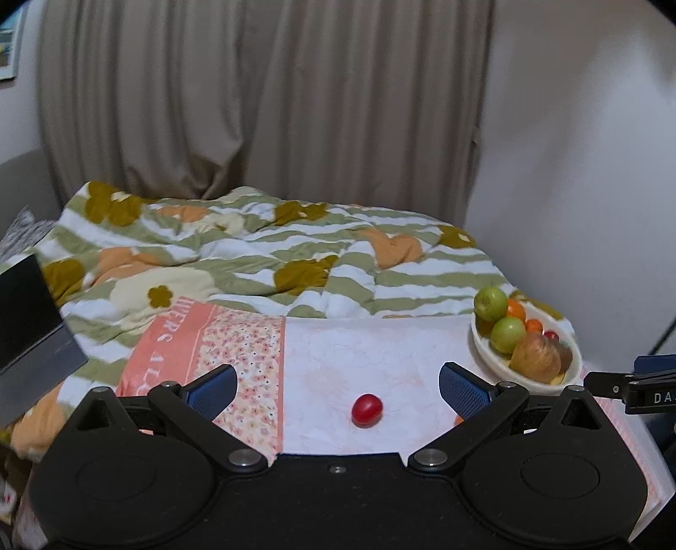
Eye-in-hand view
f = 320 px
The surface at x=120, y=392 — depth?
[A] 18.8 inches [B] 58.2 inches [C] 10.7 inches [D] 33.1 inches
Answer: C
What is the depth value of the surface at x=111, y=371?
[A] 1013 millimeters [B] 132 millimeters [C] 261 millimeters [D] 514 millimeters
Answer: D
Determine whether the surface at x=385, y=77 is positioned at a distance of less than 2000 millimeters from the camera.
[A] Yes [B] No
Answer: A
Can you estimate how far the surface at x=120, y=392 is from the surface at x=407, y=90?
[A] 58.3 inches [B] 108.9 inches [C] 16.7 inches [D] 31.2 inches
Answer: A
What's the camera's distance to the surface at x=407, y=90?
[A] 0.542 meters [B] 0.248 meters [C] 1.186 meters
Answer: C
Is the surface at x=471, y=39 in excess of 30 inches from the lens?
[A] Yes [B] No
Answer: A
